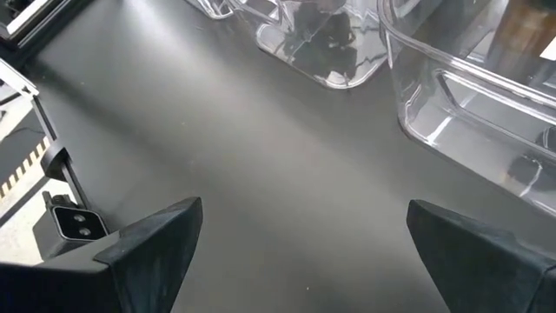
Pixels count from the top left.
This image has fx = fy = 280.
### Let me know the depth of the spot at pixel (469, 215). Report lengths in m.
Approximately 0.18 m.

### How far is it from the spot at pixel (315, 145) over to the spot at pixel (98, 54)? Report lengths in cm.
Approximately 39 cm.

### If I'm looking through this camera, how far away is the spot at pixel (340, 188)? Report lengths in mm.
Approximately 219 mm.

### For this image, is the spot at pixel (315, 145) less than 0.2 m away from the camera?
No.

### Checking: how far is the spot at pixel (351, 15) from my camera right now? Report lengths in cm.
Approximately 28 cm.

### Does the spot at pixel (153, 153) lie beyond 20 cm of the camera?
Yes.

